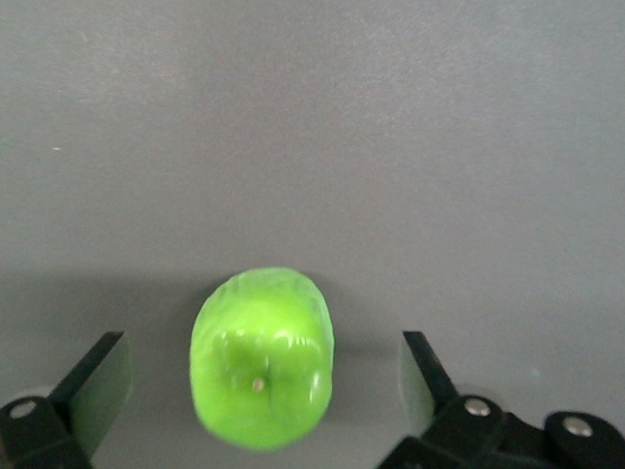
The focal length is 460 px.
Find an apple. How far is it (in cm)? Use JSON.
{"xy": [262, 343], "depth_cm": 17.5}
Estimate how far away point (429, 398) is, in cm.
11.4
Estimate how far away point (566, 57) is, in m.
0.247
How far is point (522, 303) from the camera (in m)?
0.249
